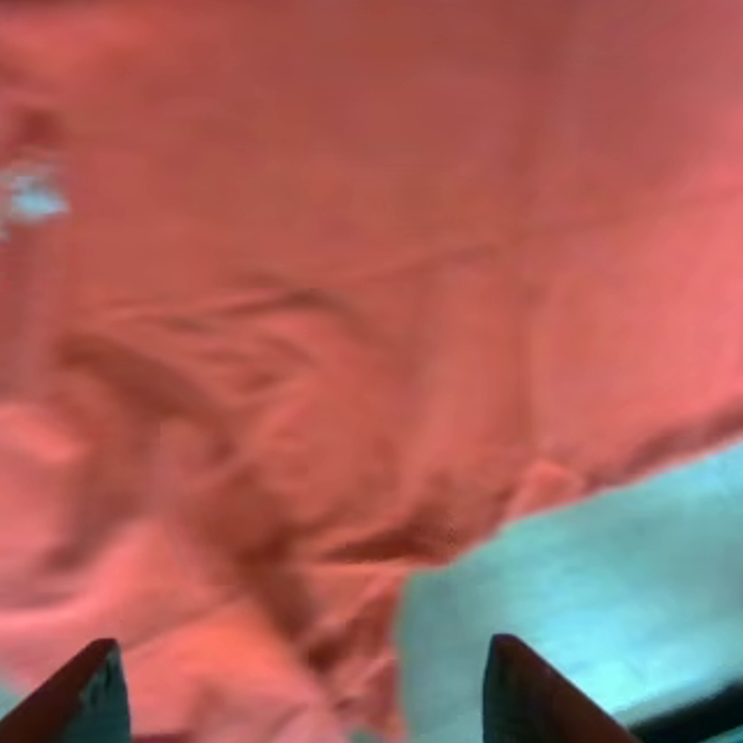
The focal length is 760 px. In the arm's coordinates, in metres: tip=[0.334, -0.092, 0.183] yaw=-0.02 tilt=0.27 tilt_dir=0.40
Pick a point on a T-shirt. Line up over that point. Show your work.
T-shirt: at (228, 284)
Spot straight below the gripper: (177, 326)
Error right in the picture: about 0.019 m
Error up in the picture: about 0.014 m
Picture right, in the arm's axes = (cos(yaw), sin(yaw)) = (cos(-0.02), sin(-0.02)) = (1.000, -0.020)
Picture up, in the arm's axes = (-sin(yaw), cos(yaw)) = (0.020, 1.000)
Move = error right * picture right + error up * picture up = 0.019 * (1.000, -0.020) + 0.014 * (0.020, 1.000) = (0.019, 0.014) m
Goal = tip + move = (0.334, -0.092) + (0.019, 0.014) = (0.353, -0.078) m
Length of the move = sqrt(0.019^2 + 0.014^2) = 0.024 m
Lined up already (within 0.02 m)? 0.024 >= 0.02, so no
